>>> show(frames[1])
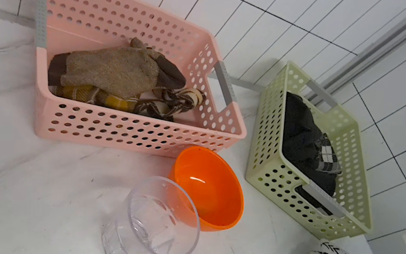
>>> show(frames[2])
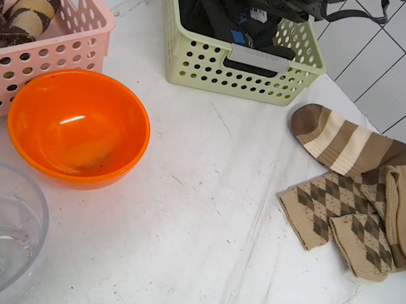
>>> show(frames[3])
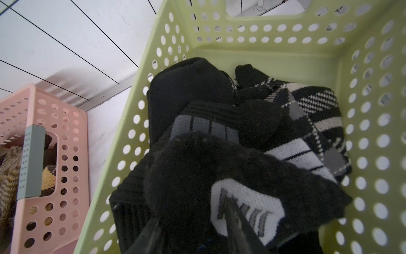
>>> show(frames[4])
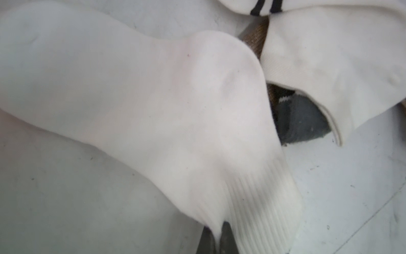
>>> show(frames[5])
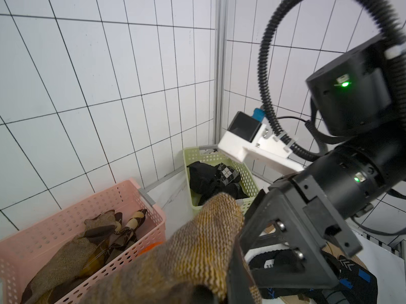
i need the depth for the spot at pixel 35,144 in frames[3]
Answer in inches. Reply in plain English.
Maybe 6.8 inches.

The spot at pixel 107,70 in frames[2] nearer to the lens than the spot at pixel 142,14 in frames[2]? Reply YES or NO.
YES

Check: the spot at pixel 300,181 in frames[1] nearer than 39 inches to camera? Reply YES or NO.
YES

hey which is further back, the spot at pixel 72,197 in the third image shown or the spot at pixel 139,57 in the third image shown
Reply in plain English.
The spot at pixel 139,57 in the third image shown, by depth.

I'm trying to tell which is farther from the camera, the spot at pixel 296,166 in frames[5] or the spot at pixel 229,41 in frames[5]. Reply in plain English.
The spot at pixel 229,41 in frames[5] lies farther out.

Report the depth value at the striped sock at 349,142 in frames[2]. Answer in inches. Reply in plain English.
16.5 inches.

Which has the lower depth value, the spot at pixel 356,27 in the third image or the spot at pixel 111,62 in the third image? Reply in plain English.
Pretty sure it's the spot at pixel 356,27 in the third image.

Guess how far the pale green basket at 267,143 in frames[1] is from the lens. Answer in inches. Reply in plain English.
About 22.6 inches from the camera.

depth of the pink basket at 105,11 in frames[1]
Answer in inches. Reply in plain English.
Roughly 18.8 inches.

